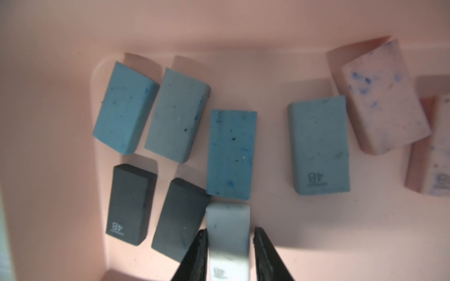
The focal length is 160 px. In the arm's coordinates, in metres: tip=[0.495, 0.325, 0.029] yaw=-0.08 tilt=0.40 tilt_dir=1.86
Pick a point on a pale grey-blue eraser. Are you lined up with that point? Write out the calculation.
Pale grey-blue eraser: at (228, 218)
Where the gripper would land: (227, 235)
Gap right in the picture ≈ 0.002 m
Gap up in the picture ≈ 0.012 m
Picture right, in the arm's axes = (cos(yaw), sin(yaw)) = (cos(-0.08), sin(-0.08)) = (0.997, -0.080)
Picture up, in the arm's axes = (-sin(yaw), cos(yaw)) = (0.080, 0.997)
Move = gap right × picture right + gap up × picture up = 0.002 × (0.997, -0.080) + 0.012 × (0.080, 0.997) = (0.003, 0.012) m
Goal = tip + move = (0.495, 0.325) + (0.003, 0.012) = (0.498, 0.337) m
Length of the move = √(0.003² + 0.012²) = 0.012 m
Lined up (within 0.02 m)? 0.012 < 0.02, so yes
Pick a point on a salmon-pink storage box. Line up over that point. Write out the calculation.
Salmon-pink storage box: at (316, 231)
Where the gripper would land: (227, 235)
Gap right in the picture ≈ 0.053 m
Gap up in the picture ≈ 0.001 m
Picture right, in the arm's axes = (cos(yaw), sin(yaw)) = (cos(-0.08), sin(-0.08)) = (0.997, -0.080)
Picture up, in the arm's axes = (-sin(yaw), cos(yaw)) = (0.080, 0.997)
Move = gap right × picture right + gap up × picture up = 0.053 × (0.997, -0.080) + 0.001 × (0.080, 0.997) = (0.053, -0.003) m
Goal = tip + move = (0.495, 0.325) + (0.053, -0.003) = (0.548, 0.322) m
Length of the move = √(0.053² + (-0.003)²) = 0.053 m
Lined up already (within 0.02 m)? 0.053 ≥ 0.02, so no
